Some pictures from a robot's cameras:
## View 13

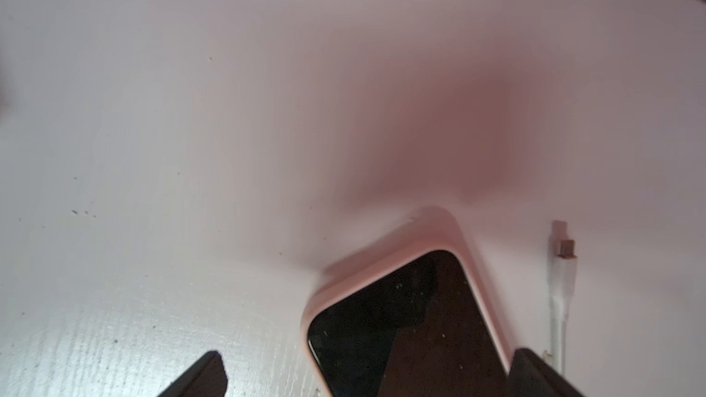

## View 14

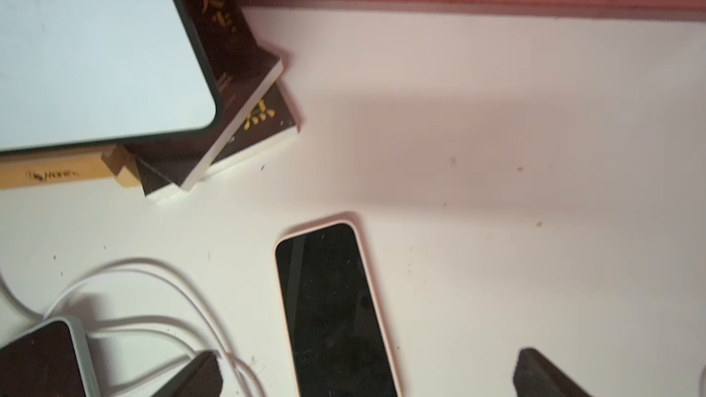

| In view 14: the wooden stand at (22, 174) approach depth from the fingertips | 157 mm. |
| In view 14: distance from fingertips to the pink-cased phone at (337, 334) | 166 mm. |
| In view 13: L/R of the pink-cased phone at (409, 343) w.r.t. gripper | Right. |
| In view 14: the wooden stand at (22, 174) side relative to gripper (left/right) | Left. |
